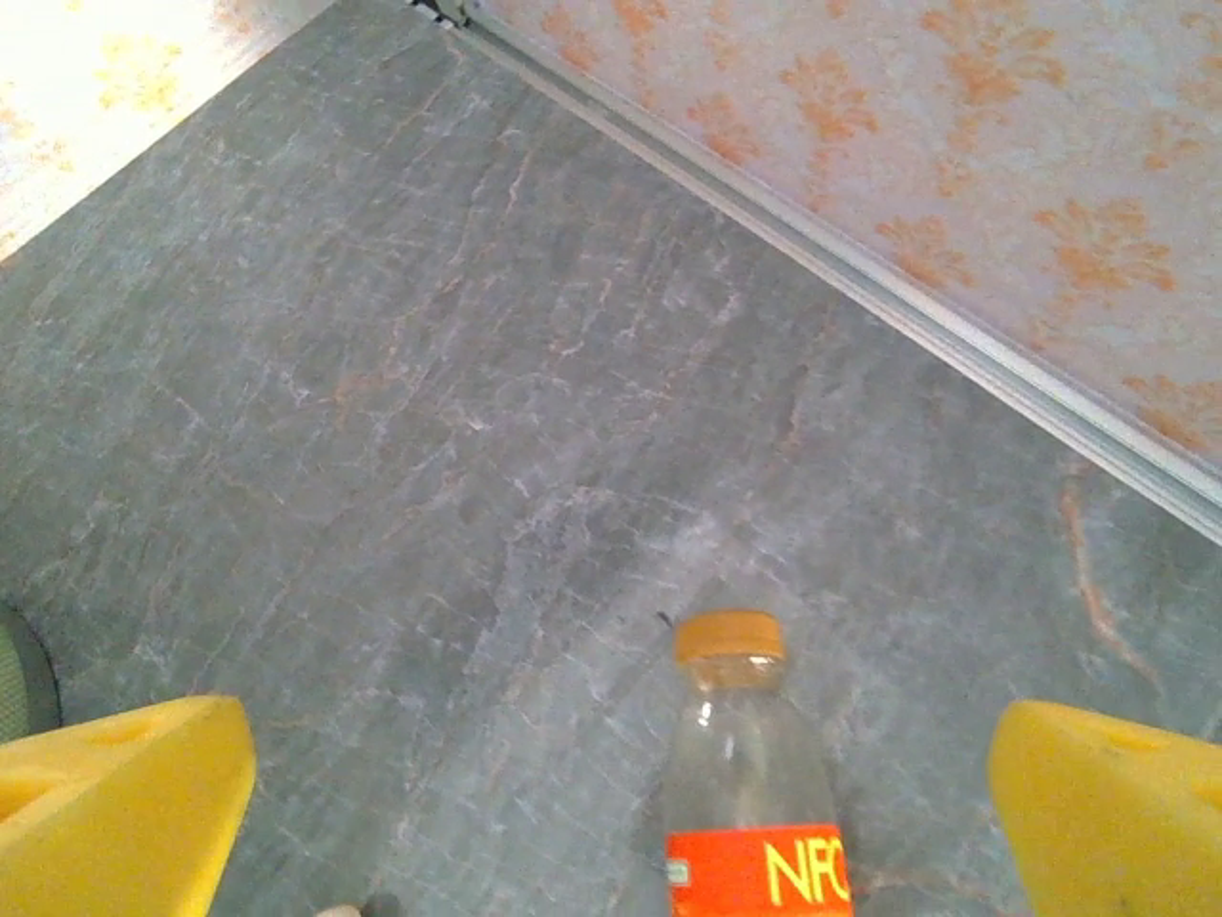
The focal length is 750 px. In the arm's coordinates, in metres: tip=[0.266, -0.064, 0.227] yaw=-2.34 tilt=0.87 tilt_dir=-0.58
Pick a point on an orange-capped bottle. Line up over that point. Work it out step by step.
Orange-capped bottle: pixel (755, 765)
Spot straight below the gripper: (731, 753)
Gap right in the image ≈ 0.008 m
Gap up in the image ≈ -0.004 m
Image right, in the arm's axes = (cos(yaw), sin(yaw)) = (cos(-2.34), sin(-2.34)) = (-0.696, -0.718)
Image up, in the arm's axes = (-sin(yaw), cos(yaw)) = (0.718, -0.696)
Move = gap right × image right + gap up × image up = 0.008 × (-0.696, -0.718) + (-0.004) × (0.718, -0.696) = (-0.008, -0.003) m
Goal = tip + move = (0.266, -0.064) + (-0.008, -0.003) = (0.258, -0.067) m
Length of the move = √((-0.008)² + (-0.003)²) = 0.009 m
Lined up to begin with (within 0.02 m)? 0.009 < 0.02, so yes
